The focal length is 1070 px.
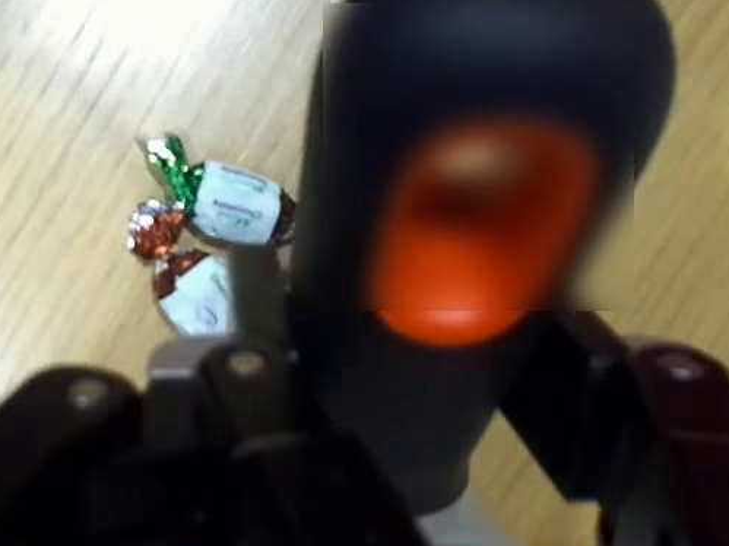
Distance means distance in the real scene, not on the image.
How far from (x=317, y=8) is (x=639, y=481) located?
213 millimetres

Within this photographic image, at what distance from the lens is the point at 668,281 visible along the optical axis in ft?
1.08

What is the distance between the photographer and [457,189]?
0.12 m

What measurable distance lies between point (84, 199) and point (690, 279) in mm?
176

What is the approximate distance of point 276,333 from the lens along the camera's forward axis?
0.14 meters

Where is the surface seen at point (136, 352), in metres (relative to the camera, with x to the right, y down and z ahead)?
(-0.063, 0.022, 0.293)

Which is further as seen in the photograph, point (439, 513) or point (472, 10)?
point (439, 513)

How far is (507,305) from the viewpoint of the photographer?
131mm

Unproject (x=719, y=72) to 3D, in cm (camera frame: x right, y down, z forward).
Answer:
(10.2, -5.9, 33.1)

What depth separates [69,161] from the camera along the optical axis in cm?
28.6

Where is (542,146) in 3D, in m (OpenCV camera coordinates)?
(0.018, -0.013, 0.114)

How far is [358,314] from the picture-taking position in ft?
0.44

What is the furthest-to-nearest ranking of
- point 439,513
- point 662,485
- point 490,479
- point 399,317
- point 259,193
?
point 490,479, point 259,193, point 439,513, point 399,317, point 662,485

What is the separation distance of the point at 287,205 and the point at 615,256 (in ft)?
0.32

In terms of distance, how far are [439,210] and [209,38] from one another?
191mm

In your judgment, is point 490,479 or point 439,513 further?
point 490,479

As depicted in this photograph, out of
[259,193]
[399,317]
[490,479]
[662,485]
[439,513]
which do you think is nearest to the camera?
[662,485]

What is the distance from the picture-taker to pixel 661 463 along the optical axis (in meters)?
0.11

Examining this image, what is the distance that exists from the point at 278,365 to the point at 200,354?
0.02 m

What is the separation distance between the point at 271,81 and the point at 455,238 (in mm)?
187

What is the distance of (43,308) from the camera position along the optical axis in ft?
0.94

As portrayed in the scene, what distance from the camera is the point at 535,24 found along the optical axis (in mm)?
109

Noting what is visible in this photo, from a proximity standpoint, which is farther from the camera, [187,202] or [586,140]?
[187,202]
